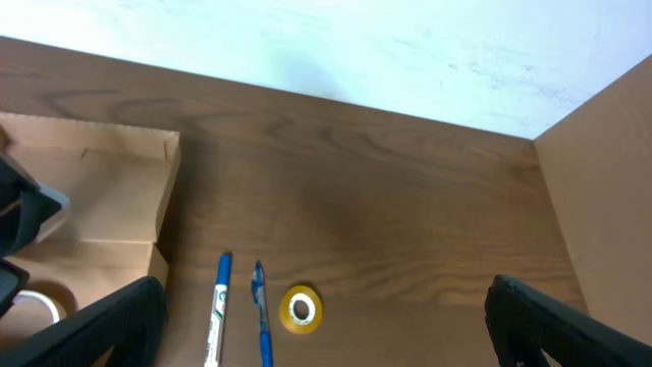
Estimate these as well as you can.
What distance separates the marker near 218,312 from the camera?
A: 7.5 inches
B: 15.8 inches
B: 15.8 inches
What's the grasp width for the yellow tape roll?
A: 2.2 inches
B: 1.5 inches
A: 2.2 inches
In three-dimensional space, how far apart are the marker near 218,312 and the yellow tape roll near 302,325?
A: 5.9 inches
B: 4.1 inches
B: 4.1 inches
